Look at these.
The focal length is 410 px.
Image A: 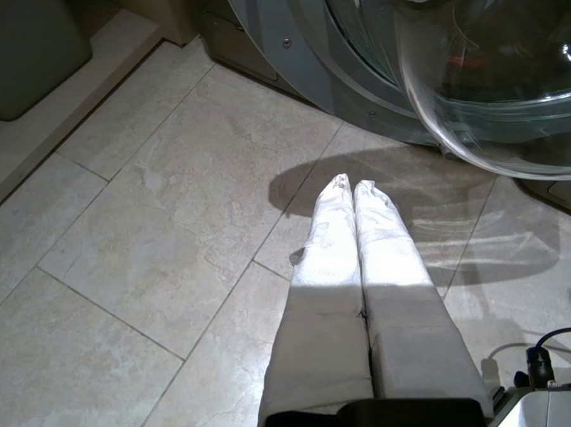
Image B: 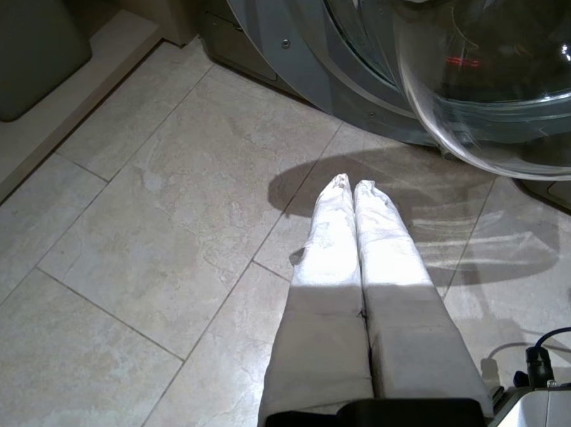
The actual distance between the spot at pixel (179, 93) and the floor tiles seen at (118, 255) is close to 411 millimeters.
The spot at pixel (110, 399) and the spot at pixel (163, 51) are 802 millimeters apart.
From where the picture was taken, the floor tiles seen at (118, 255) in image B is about 841 millimeters away.
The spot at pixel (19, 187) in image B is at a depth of 923 millimeters.
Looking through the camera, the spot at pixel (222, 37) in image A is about 931 millimeters away.
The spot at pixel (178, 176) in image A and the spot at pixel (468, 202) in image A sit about 614 millimeters from each other.
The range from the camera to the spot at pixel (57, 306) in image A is 806 millimeters.
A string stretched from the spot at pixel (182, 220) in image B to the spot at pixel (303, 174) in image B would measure 270 millimeters.
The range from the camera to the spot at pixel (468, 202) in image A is 831 millimeters.
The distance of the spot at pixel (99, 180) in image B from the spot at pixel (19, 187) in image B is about 172 millimeters.
